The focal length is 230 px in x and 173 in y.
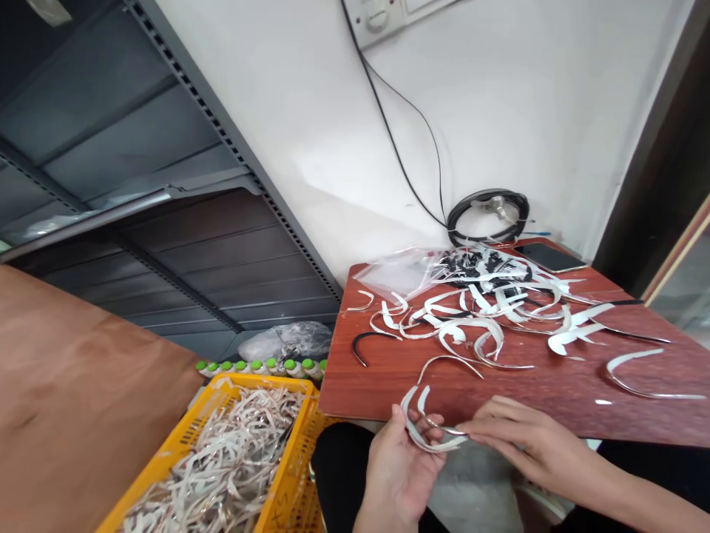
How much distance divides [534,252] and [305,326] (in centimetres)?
97.2

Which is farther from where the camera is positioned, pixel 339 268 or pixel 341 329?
pixel 339 268

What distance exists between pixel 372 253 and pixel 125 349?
1035 mm

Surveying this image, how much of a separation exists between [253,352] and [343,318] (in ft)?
2.163

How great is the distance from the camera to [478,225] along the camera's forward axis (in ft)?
2.386

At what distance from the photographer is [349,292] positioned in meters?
0.710

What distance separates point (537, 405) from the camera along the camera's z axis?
0.360 metres

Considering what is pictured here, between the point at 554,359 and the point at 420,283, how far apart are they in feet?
1.054

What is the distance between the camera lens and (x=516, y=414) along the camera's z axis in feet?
0.894

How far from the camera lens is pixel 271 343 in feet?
3.563

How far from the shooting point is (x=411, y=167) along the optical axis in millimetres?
608

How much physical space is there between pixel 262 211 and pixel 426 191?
1.556 ft

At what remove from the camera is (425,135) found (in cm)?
54.4

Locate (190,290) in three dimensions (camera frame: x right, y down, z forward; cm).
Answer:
(-79.4, 15.5, 105.6)

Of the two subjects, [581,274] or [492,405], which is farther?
[581,274]

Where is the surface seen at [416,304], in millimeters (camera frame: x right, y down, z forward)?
(148, 124, 593)

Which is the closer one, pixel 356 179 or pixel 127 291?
pixel 356 179

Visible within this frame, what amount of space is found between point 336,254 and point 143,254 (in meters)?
0.828

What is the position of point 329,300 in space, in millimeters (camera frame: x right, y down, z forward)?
(-119, 202, 1030)

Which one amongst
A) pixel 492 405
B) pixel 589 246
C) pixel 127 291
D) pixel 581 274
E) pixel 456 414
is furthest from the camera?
pixel 127 291

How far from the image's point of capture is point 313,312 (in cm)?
111.3

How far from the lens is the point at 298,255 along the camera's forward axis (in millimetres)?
818

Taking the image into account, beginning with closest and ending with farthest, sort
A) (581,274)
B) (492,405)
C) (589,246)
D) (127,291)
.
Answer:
1. (492,405)
2. (581,274)
3. (589,246)
4. (127,291)
